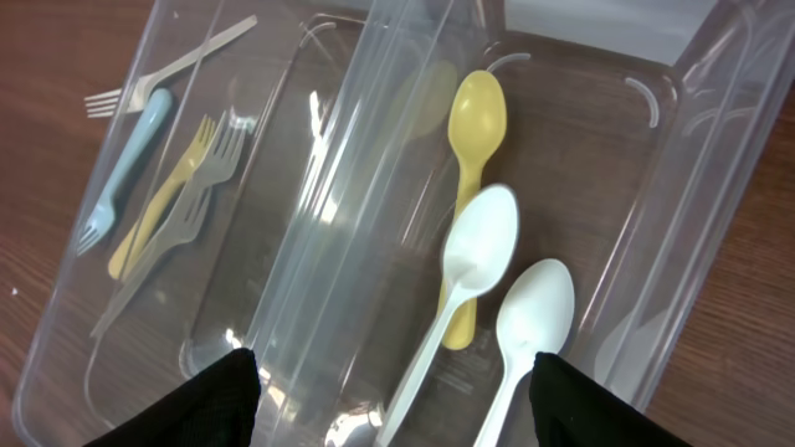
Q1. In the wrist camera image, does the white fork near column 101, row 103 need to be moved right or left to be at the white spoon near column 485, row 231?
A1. right

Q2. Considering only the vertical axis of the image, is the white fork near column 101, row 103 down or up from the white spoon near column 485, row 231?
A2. up

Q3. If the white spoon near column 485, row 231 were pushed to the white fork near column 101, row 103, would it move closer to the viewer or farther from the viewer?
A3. farther

